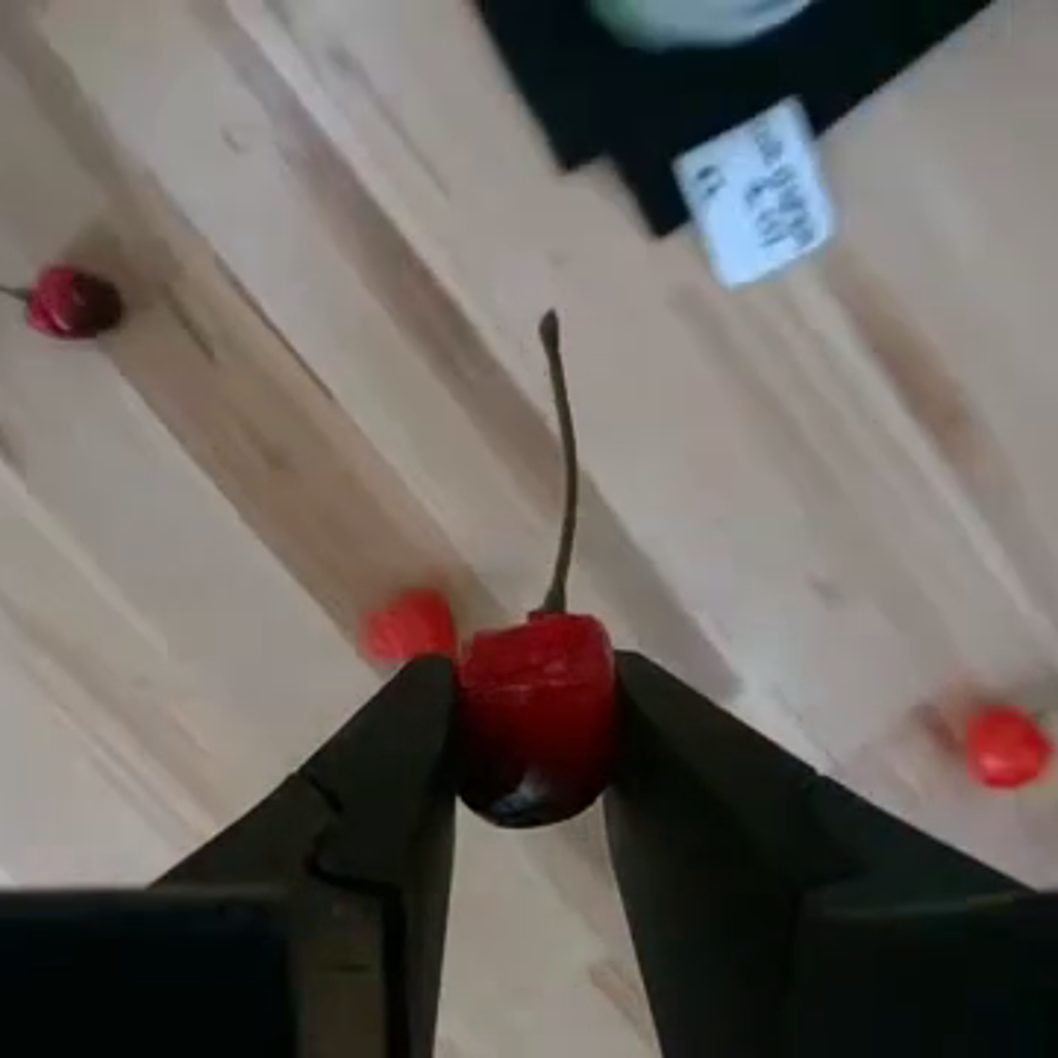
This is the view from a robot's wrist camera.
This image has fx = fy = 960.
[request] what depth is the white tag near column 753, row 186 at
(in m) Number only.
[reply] 0.266
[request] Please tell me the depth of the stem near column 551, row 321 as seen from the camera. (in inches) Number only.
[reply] 10.8
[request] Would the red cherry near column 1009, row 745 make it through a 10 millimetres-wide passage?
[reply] No.
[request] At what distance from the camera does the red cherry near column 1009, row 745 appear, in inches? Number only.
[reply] 11.7
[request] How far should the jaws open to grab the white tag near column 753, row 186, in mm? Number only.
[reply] 38
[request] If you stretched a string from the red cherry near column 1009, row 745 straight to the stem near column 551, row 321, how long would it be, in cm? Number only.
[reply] 19.5
